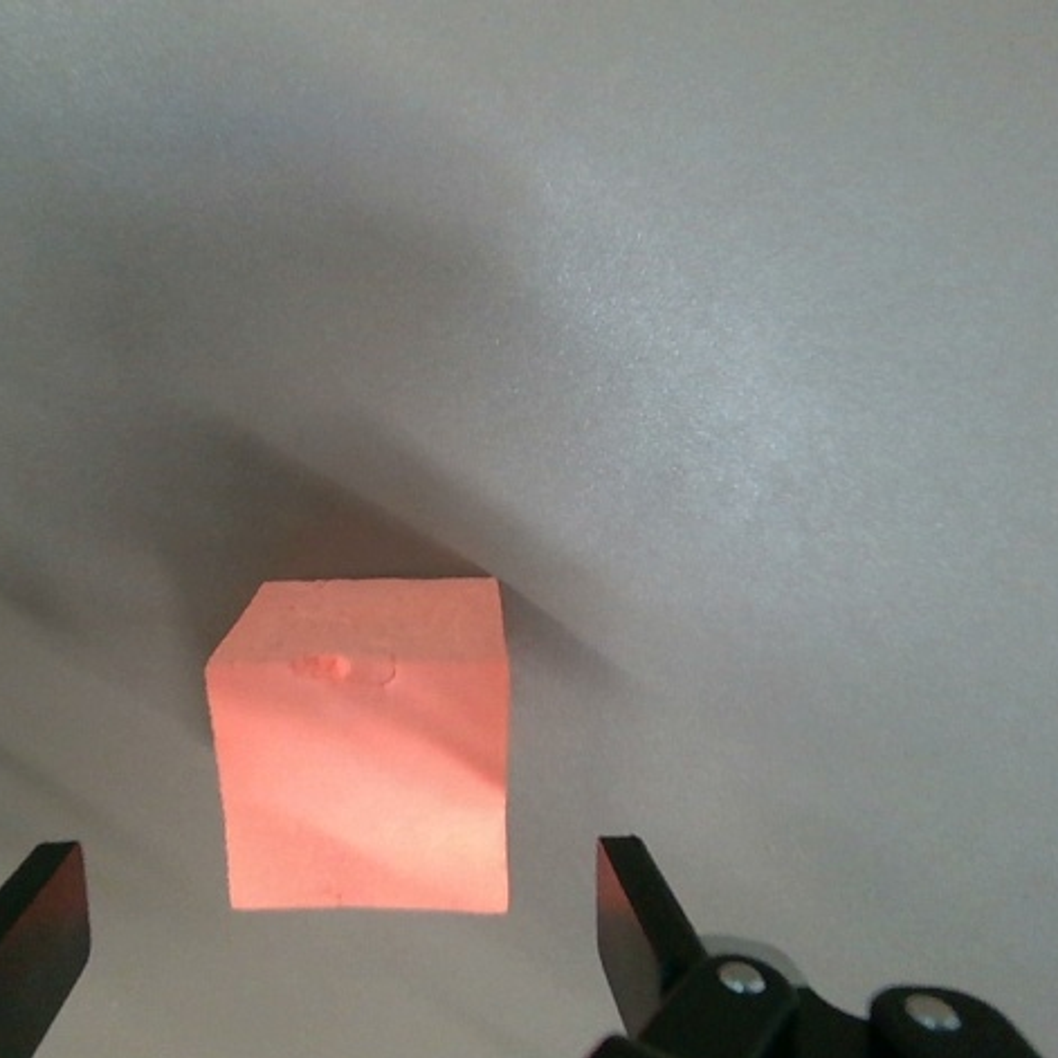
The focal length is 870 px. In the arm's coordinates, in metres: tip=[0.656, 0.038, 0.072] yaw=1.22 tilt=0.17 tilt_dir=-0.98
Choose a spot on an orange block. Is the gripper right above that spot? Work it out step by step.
Orange block: at (358, 695)
Where the gripper would land: (357, 807)
Offset right in the image ≈ 0.001 m
Offset up in the image ≈ 0.025 m
Image right, in the arm's axes = (cos(yaw), sin(yaw)) = (cos(1.22), sin(1.22)) = (0.344, 0.939)
Image up, in the arm's axes = (-sin(yaw), cos(yaw)) = (-0.939, 0.344)
Move = offset right × image right + offset up × image up = 0.001 × (0.344, 0.939) + 0.025 × (-0.939, 0.344) = (-0.023, 0.010) m
Target = tip + move = (0.656, 0.038) + (-0.023, 0.010) = (0.633, 0.048) m
Length of the move = √((-0.023)² + 0.010²) = 0.025 m
Lined up (within 0.02 m)? 0.025 ≥ 0.02, so no
